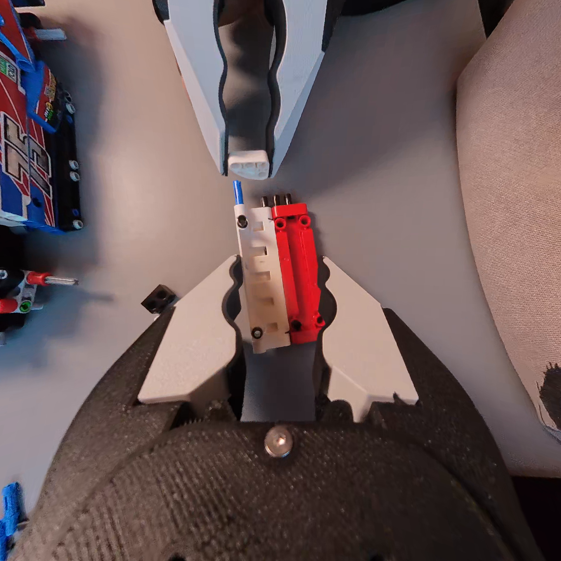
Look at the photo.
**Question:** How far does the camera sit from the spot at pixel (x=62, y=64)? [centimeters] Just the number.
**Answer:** 16.3

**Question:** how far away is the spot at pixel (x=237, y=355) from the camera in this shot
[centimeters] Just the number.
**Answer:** 7.3

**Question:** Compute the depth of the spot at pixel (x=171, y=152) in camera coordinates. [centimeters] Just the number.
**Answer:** 16.2

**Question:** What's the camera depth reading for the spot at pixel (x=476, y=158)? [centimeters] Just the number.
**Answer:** 16.4

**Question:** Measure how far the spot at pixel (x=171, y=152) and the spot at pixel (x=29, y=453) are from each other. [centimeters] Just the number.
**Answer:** 20.2

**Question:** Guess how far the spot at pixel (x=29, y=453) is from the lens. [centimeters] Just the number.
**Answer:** 13.5

